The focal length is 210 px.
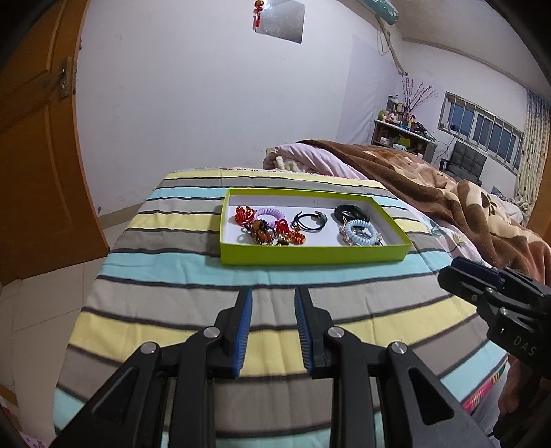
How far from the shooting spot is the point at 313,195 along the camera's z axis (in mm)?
374

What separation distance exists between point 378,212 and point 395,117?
2481mm

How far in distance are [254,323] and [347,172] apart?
610 mm

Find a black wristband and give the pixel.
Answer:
(351, 214)

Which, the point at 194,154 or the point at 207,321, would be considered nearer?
the point at 207,321

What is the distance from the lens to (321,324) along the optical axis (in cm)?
8.4

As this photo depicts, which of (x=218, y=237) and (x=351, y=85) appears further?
(x=351, y=85)

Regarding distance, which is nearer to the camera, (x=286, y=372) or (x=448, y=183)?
(x=286, y=372)

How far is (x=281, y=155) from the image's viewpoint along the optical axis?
79.6 centimetres

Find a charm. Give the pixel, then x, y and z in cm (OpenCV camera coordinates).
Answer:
[308,221], at (6.1, -2.6, 34.5)

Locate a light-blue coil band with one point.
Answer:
(360, 234)

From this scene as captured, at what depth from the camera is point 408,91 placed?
1.754 meters

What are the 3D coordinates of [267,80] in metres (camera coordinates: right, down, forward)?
(-0.032, -1.047, 1.137)

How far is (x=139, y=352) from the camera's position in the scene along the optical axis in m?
0.059

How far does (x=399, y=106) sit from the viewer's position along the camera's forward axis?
1921 millimetres

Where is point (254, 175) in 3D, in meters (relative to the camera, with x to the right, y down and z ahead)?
(-0.040, -0.145, 0.482)

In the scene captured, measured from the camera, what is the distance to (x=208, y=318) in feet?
0.627

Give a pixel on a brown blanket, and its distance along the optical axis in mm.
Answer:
[430,193], 642 mm

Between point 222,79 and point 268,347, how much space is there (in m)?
1.357

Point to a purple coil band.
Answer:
(271,213)

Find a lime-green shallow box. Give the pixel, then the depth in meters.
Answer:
[310, 255], 0.252 meters

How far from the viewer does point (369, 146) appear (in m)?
1.032

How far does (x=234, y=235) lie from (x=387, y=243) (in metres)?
0.249
